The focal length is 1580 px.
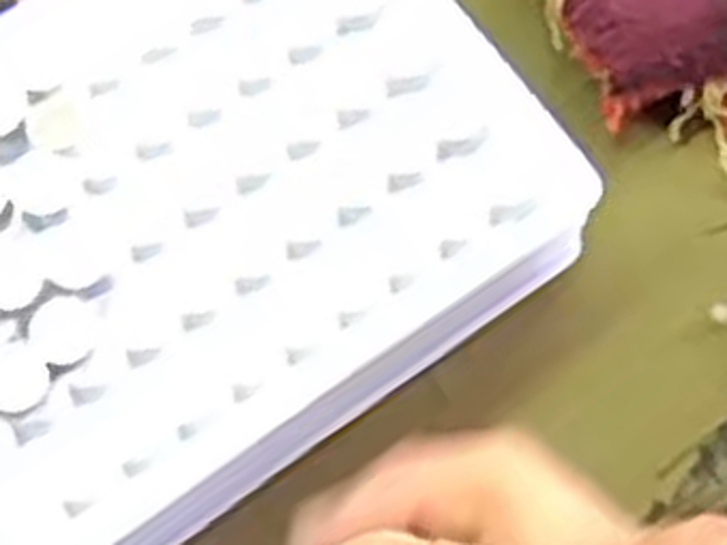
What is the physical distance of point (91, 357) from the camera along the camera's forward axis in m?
0.28

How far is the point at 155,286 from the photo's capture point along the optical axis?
0.28 m

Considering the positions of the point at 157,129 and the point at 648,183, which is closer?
the point at 157,129

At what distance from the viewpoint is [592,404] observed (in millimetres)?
312

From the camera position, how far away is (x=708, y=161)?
0.33 m

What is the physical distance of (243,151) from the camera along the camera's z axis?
29.5 centimetres

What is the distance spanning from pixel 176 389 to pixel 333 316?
1.21 inches

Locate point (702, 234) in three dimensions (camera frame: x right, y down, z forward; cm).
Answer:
(6.9, -0.8, 32.4)

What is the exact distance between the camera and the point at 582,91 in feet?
1.08

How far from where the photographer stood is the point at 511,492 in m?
0.24

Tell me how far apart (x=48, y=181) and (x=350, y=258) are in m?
0.06

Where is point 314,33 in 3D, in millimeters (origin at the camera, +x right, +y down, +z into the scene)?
(-10, -46, 302)

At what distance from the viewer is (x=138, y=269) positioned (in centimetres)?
28.5

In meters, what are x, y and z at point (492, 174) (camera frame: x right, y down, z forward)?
(0.024, -0.018, 0.294)

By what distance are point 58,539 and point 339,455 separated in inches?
2.32

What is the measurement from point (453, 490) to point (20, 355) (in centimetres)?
7.9

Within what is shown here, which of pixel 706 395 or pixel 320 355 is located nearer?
pixel 320 355

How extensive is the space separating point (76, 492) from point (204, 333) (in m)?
0.04

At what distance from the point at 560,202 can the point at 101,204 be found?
8.5 cm

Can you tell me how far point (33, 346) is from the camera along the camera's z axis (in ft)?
0.89
